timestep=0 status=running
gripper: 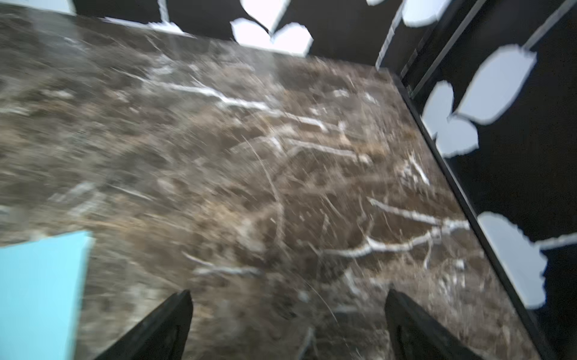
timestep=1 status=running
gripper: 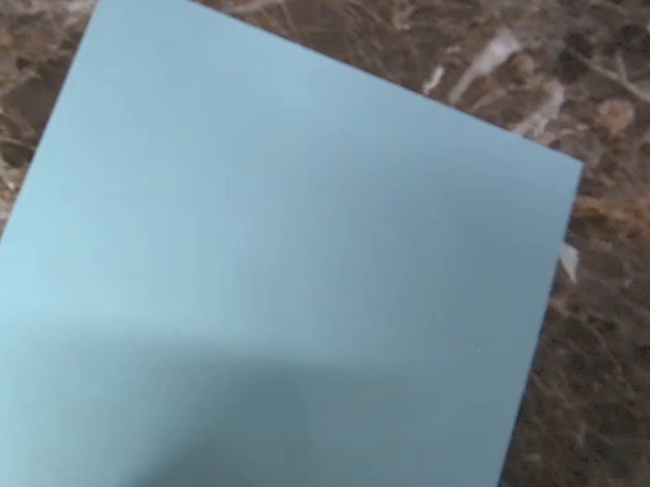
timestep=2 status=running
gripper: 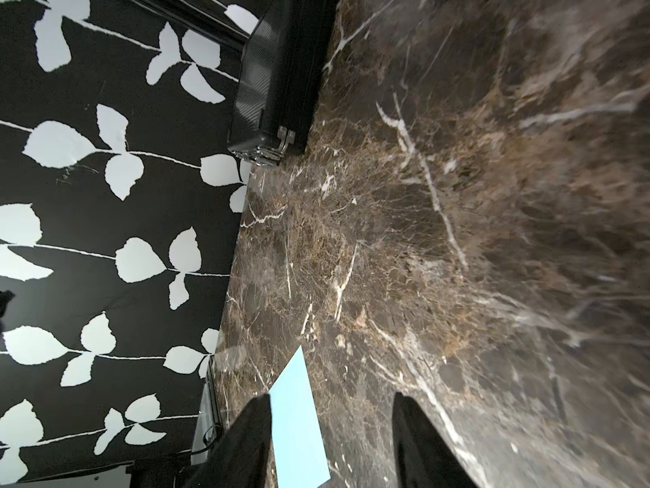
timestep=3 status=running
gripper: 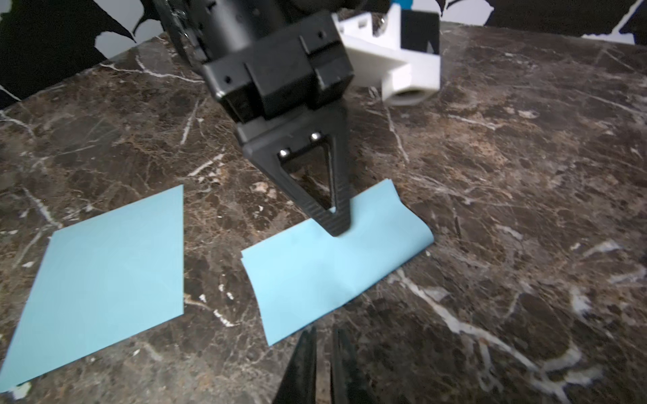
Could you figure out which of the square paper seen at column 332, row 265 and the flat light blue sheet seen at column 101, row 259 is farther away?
flat light blue sheet
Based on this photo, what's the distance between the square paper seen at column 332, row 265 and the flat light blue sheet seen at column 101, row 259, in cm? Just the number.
18.9
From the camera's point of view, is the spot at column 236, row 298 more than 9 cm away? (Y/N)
Y
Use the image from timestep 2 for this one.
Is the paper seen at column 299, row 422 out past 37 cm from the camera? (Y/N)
N
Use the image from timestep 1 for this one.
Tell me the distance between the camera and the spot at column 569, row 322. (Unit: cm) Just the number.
13.1
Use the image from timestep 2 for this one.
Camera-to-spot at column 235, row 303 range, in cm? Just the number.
58.6
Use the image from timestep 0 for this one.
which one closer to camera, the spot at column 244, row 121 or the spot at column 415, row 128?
spot at column 244, row 121
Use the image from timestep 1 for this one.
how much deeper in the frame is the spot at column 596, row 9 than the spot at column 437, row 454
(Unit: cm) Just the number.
3.6
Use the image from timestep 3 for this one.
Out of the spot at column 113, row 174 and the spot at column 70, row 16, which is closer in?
spot at column 113, row 174
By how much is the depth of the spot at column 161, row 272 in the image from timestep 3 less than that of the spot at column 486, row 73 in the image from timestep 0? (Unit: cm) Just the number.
13.8
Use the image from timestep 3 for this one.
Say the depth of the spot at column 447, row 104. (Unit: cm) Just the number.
23.7
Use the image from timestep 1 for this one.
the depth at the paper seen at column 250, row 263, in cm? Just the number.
10.8
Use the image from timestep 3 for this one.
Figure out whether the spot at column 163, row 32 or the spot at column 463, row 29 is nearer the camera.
spot at column 463, row 29
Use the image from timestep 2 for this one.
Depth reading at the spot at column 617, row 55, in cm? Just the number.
11.4
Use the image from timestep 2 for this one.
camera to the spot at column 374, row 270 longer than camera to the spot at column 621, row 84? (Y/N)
Y
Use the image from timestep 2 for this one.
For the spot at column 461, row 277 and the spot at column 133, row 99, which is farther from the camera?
spot at column 133, row 99
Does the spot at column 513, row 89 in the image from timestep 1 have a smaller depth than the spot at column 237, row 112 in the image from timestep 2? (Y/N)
Y
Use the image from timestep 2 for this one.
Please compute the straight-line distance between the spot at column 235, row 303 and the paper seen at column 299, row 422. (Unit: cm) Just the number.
34.6
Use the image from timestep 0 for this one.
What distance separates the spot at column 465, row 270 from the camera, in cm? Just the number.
19.7
